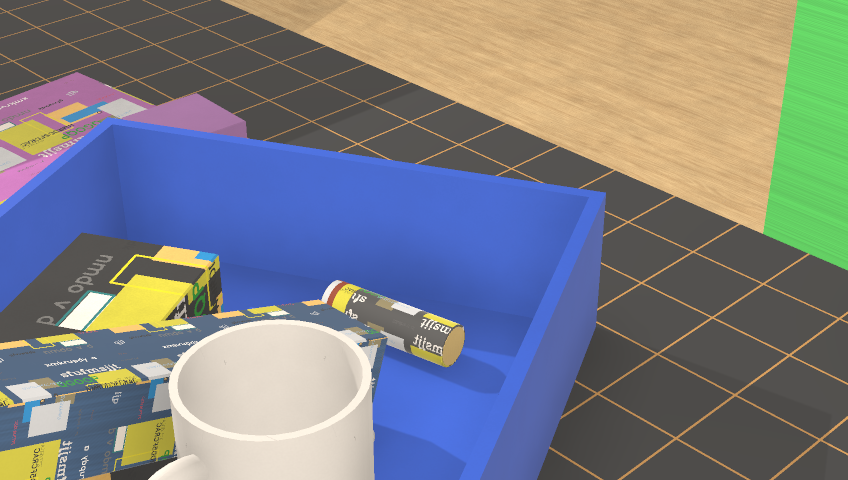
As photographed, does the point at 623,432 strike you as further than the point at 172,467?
Yes

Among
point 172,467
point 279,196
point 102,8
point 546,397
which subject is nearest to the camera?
point 172,467

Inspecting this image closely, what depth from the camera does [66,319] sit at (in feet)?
1.751

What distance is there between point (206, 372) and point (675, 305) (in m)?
0.280

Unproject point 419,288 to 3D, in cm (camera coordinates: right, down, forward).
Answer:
(-0.2, 2.4, 67.1)

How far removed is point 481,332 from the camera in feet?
2.123

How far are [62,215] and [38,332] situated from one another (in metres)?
0.135

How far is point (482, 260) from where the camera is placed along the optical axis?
0.650 m

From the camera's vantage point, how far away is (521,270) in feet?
2.120

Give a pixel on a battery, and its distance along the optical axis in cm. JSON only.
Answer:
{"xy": [400, 323], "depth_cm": 62.2}

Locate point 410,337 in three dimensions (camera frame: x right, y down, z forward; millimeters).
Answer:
(-6, 45, 619)

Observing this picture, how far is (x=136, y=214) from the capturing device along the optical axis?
70.6 centimetres

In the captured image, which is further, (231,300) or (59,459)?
(231,300)

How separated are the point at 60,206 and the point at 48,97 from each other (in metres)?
0.192

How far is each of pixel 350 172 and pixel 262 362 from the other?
0.576ft

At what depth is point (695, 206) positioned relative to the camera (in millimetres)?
759

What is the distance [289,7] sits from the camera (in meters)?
3.037

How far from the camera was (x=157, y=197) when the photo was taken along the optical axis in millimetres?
695
